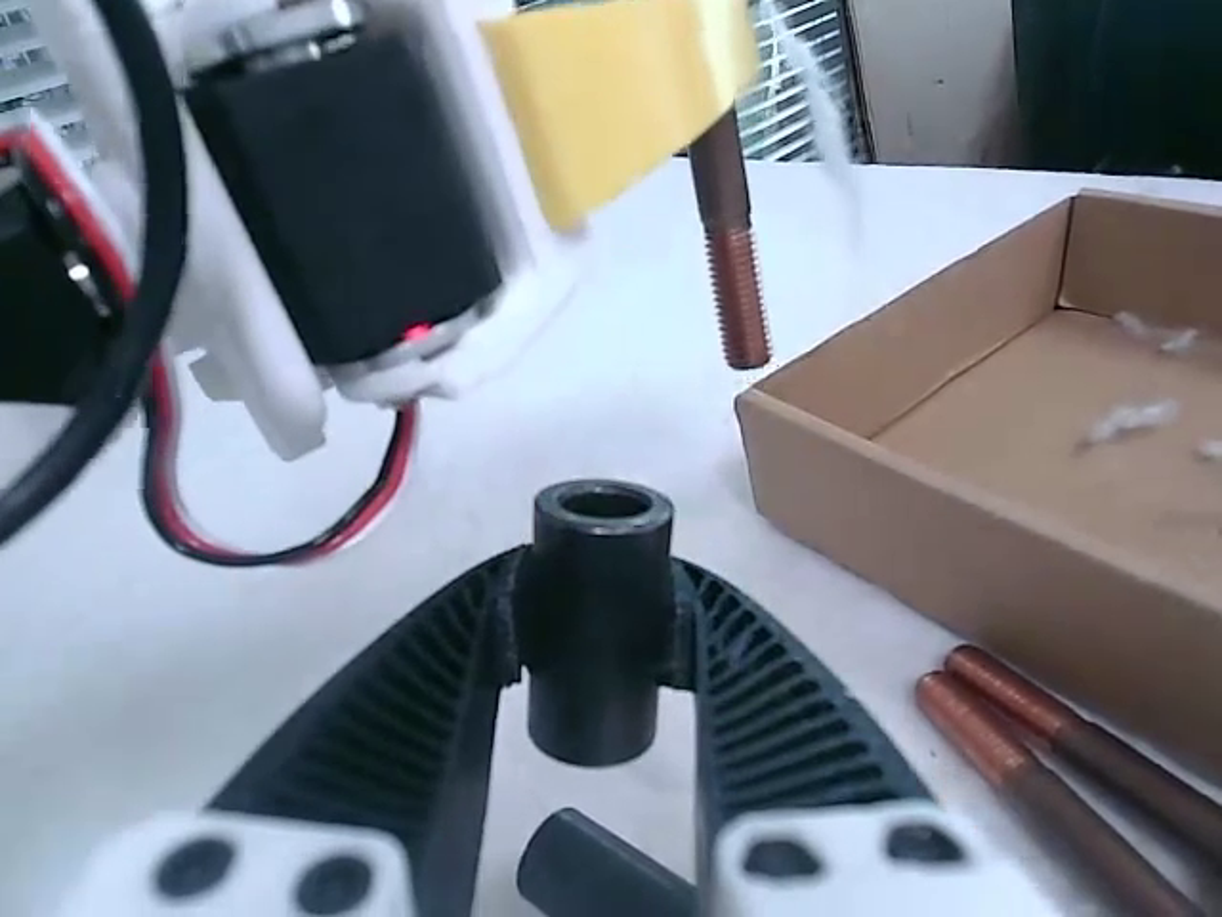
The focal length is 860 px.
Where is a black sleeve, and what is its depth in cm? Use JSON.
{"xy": [598, 621], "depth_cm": 11.4}
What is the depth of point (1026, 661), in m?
0.188
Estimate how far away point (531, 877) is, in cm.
16.6
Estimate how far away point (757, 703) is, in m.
0.095
